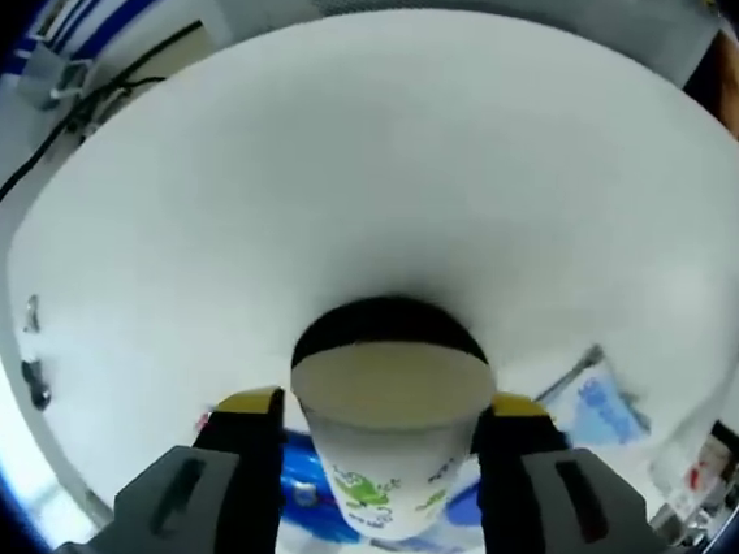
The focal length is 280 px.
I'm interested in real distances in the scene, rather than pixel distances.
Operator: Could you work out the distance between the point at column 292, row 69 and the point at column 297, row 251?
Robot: approximately 11.2 centimetres
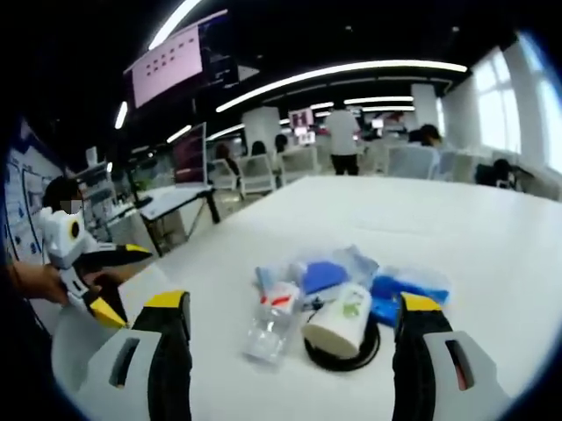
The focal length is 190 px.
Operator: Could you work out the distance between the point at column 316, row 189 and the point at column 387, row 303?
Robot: approximately 73.1 centimetres
